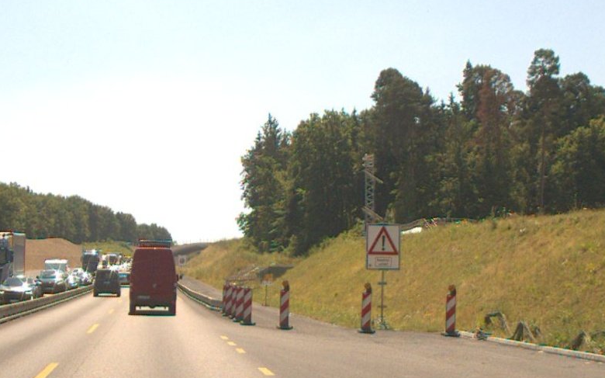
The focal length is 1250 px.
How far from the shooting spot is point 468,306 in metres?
43.5

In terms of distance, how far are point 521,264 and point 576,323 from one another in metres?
12.1

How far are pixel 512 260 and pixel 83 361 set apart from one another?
25946 millimetres

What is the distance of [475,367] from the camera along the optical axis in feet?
76.8

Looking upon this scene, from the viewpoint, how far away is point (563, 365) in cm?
2450

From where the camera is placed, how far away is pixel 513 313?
38318 mm

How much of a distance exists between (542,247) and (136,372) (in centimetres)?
2727

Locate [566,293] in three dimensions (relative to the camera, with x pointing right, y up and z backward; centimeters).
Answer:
(767, -294, -3737)

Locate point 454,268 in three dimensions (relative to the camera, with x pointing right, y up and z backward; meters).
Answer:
(6.28, -3.19, -52.82)

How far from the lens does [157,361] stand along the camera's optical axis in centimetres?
2333

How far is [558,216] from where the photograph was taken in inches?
1882

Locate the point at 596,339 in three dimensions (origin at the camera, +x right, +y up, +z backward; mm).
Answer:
(6422, -3161, -28013)

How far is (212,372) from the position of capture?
20.4m

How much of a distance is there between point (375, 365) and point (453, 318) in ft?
50.6

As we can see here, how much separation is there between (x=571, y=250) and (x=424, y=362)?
1792 centimetres

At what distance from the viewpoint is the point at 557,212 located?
47.8 metres

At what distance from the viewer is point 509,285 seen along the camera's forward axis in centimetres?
4272

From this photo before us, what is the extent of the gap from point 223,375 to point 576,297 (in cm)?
1814

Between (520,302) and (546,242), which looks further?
(546,242)
